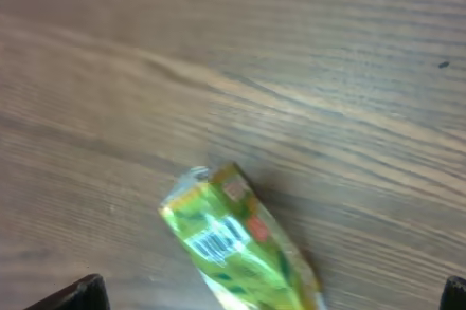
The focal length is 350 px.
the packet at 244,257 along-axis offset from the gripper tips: 3 in
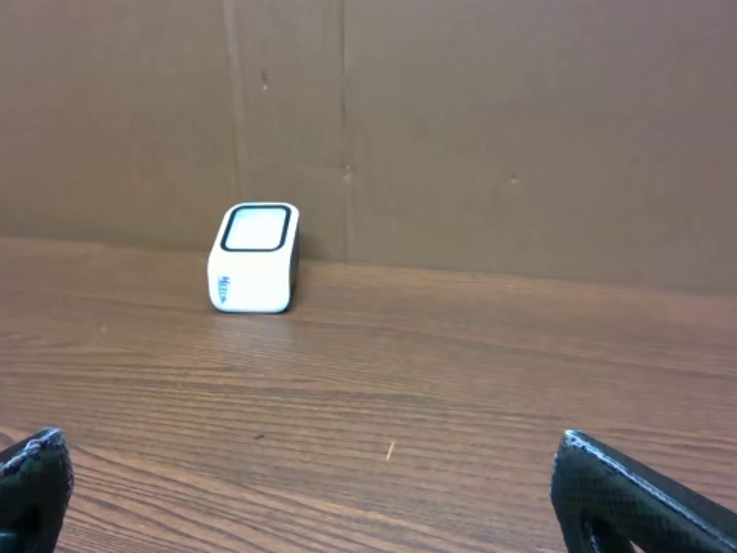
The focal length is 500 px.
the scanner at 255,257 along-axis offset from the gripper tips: 16 in
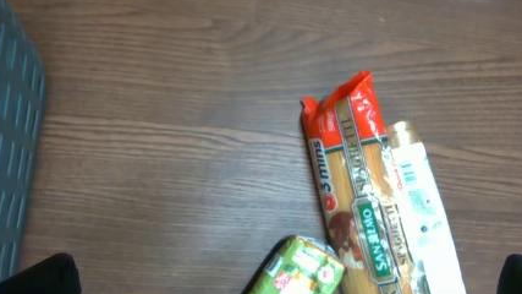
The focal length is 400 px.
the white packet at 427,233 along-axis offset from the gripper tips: 9 in
